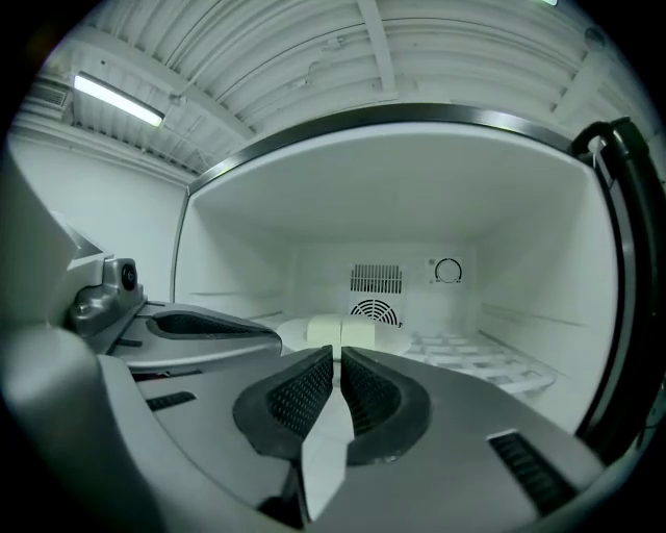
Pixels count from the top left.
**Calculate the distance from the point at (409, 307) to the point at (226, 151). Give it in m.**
About 3.820 metres

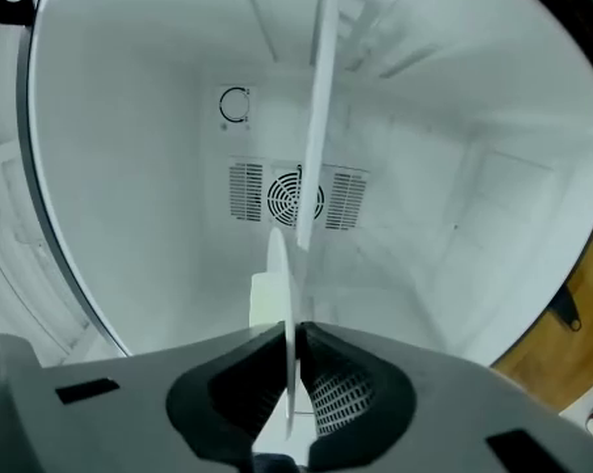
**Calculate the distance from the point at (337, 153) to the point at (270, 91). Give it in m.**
About 0.136 metres

